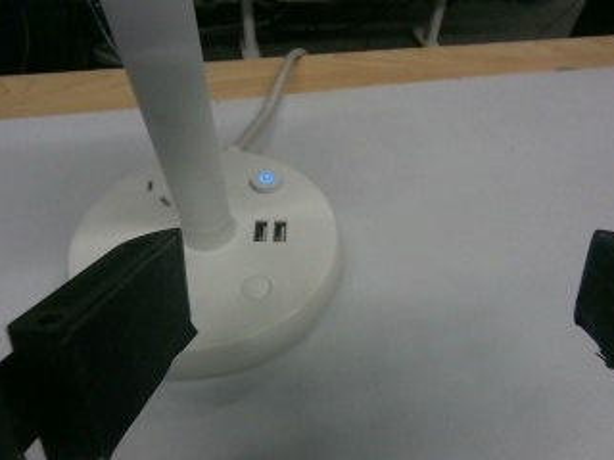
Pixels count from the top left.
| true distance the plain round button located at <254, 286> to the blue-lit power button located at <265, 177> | 6cm |
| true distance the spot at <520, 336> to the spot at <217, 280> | 14cm |
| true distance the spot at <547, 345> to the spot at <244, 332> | 14cm |
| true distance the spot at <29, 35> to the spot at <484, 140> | 135cm |
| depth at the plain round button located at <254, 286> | 17cm |
